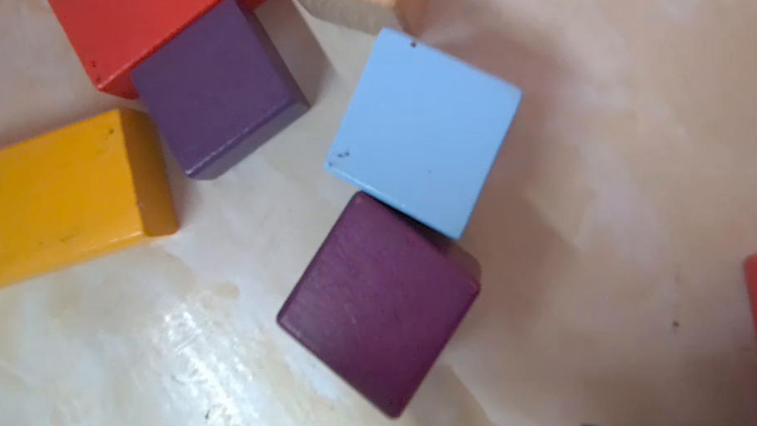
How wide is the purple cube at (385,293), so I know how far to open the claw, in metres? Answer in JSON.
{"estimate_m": 0.029}
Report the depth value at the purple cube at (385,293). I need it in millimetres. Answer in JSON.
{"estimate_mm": 105}
